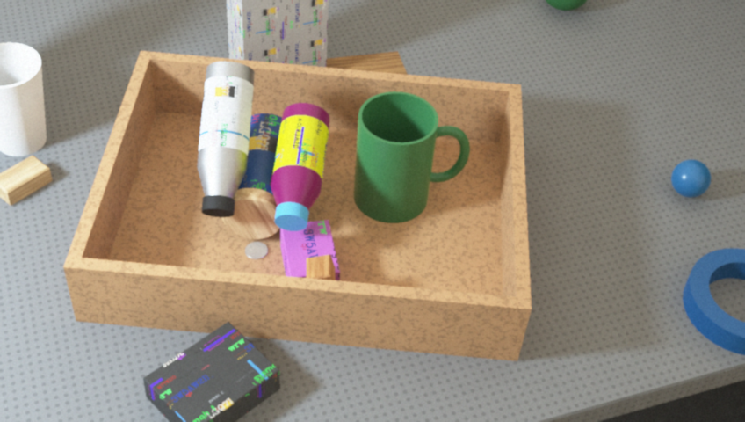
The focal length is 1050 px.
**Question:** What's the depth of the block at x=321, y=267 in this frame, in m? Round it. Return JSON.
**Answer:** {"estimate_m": 0.93}

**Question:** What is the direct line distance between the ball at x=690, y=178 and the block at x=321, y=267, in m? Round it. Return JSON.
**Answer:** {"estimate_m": 0.41}

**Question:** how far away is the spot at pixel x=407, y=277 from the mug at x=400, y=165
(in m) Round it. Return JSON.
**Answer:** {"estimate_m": 0.11}

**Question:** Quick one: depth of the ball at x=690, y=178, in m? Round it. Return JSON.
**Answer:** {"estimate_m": 1.08}

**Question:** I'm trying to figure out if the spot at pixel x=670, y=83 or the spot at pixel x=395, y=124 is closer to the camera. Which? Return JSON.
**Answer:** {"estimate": "spot at pixel x=395, y=124"}

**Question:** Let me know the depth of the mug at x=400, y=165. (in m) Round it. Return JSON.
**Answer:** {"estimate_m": 1.00}

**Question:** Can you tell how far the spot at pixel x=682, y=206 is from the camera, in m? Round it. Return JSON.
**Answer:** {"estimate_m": 1.10}

